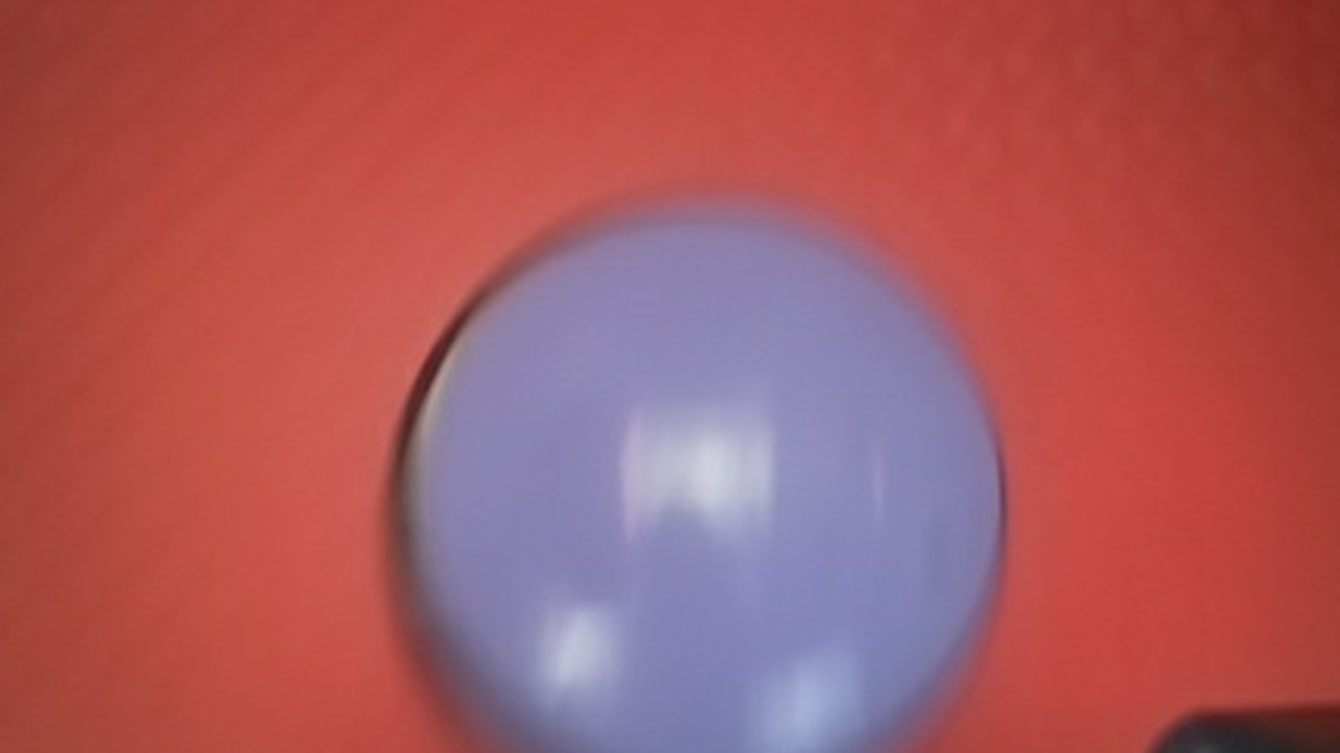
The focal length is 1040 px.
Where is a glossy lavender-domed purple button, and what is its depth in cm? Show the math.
Pixel: (704, 475)
Endpoints: (406, 517), (999, 517)
Size in pixels = 999 - 406 = 593 px
Physical size: about 7.4 cm
Distance = focal length * physical size / size in pixels = 1040 * 7.4 / 593 = 13.0 cm
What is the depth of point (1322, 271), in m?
0.169
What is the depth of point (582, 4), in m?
0.149
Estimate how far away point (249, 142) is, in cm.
14.0
